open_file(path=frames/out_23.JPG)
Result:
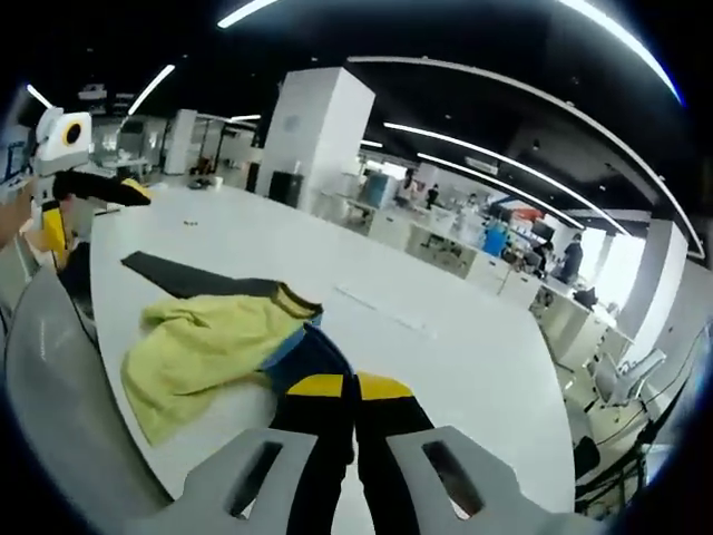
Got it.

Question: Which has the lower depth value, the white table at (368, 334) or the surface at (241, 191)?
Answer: the white table at (368, 334)

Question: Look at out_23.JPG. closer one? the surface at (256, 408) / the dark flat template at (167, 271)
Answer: the surface at (256, 408)

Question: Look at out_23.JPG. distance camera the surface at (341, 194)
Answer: 2.79 m

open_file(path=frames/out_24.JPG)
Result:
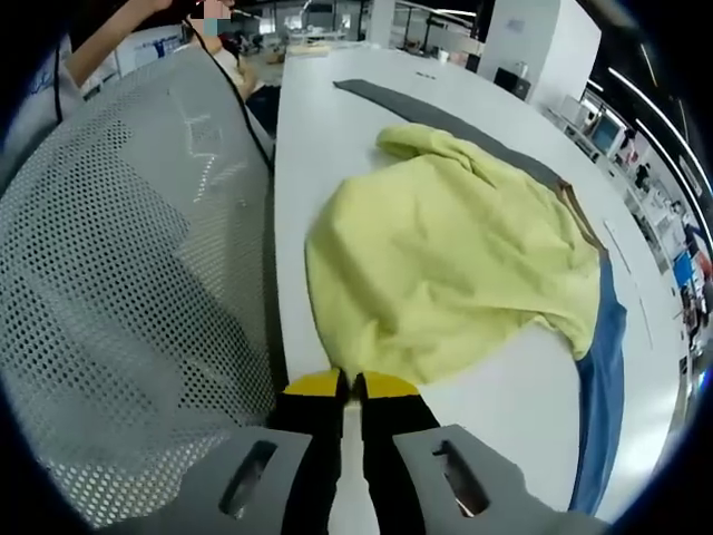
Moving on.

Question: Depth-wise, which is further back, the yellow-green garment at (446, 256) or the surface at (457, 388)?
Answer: the yellow-green garment at (446, 256)

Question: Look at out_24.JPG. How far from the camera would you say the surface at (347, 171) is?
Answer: 0.21 m

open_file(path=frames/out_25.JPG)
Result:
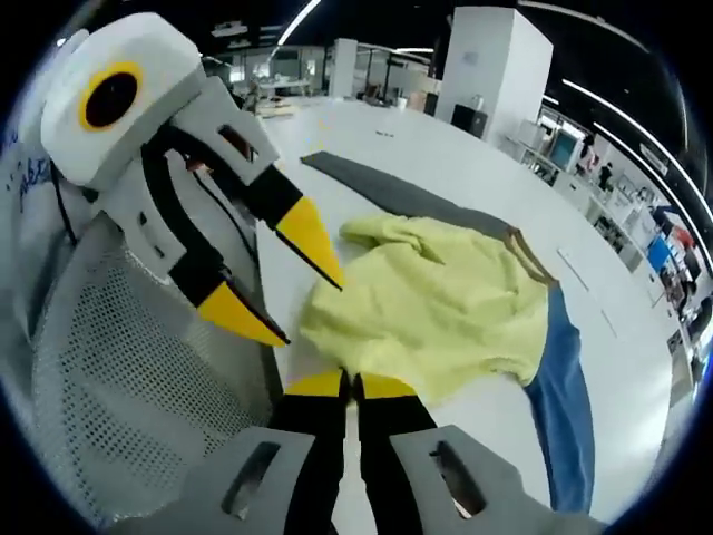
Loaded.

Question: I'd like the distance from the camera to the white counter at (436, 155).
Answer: 0.64 m

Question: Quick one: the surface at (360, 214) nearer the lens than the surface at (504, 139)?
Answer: yep

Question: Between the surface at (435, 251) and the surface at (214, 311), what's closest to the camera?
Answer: the surface at (214, 311)

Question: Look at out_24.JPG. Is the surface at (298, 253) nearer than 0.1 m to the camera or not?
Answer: nope

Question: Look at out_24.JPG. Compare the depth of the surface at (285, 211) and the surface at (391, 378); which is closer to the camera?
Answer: the surface at (391, 378)

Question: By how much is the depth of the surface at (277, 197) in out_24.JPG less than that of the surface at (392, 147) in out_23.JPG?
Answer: 6.40 m

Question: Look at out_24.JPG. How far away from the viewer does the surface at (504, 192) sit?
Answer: 0.21 m

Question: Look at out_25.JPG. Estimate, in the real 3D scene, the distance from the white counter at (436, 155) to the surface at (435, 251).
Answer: 0.50 m

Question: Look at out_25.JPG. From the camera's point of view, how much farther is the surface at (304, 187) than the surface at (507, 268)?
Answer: 0.10 m

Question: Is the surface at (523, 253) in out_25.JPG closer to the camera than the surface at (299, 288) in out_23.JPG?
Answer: yep

